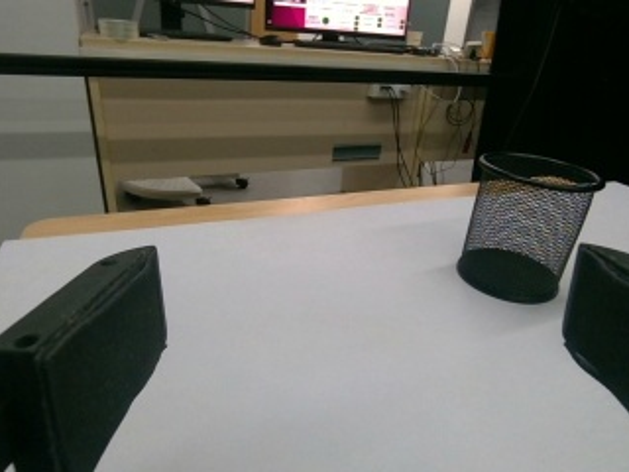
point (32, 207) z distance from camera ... 126 cm
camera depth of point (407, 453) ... 20 cm
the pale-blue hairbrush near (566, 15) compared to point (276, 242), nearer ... not in this picture
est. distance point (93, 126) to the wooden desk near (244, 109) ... 46 cm
